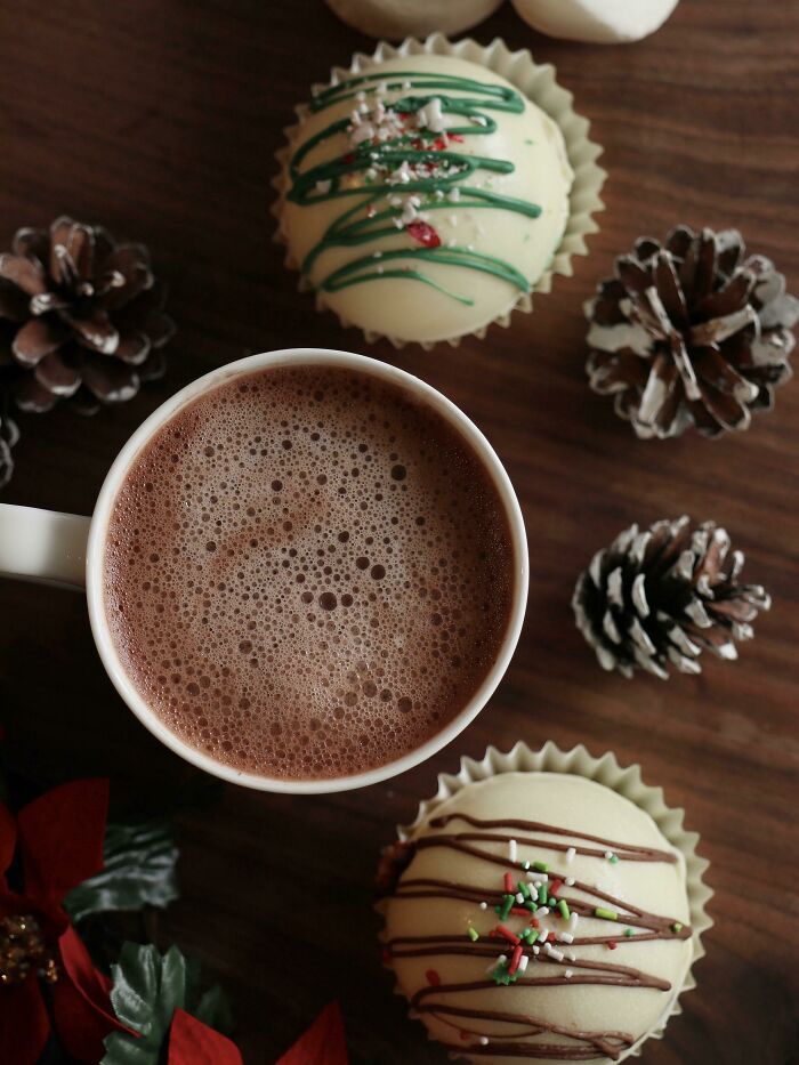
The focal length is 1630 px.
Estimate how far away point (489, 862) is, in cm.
32.1
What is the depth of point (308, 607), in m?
0.30
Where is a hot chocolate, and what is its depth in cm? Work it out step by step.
Position in the image: (306, 574)
Edge pixels: (241, 769), (371, 379)
Apparent span = √((371 - 241)² + (769 - 379)²) = 411 px
True span ≈ 7.7 cm
Distance from the camera = focal length · true span / apparent span = 1630 · 7.7 / 411 = 30.5 cm
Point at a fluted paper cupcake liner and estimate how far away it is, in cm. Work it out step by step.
Position in the image: (530, 88)
Edge pixels: (288, 127), (605, 177)
Apparent span = √((605 - 288)² + (177 - 127)²) = 321 px
True span ≈ 6.8 cm
Distance from the camera = focal length · true span / apparent span = 1630 · 6.8 / 321 = 34.5 cm
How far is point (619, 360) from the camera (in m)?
0.34
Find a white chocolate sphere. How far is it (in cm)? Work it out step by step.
Position in the image: (425, 199)
Edge pixels: (315, 290), (534, 105)
Apparent span = √((534 - 315)² + (290 - 105)²) = 287 px
True span ≈ 5.7 cm
Distance from the camera = focal length · true span / apparent span = 1630 · 5.7 / 287 = 32.4 cm
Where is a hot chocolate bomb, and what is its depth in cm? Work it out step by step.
Position in the image: (539, 921)
Edge pixels: (390, 889), (689, 955)
Apparent span = √((689 - 390)² + (955 - 889)²) = 306 px
True span ≈ 6.0 cm
Distance from the camera = focal length · true span / apparent span = 1630 · 6.0 / 306 = 32.0 cm
